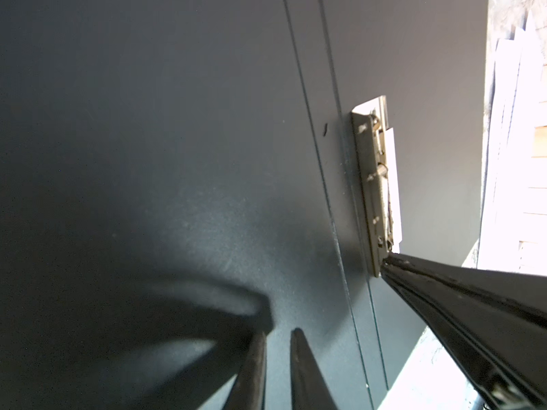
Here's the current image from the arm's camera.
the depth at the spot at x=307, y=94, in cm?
approximately 9.5 centimetres
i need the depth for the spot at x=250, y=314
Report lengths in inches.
approximately 3.6 inches
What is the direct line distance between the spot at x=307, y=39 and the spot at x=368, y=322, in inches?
approximately 6.0 inches
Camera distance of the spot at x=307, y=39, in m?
approximately 0.092 metres
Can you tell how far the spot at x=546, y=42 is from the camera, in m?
approximately 0.414 metres
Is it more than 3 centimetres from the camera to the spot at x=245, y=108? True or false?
true
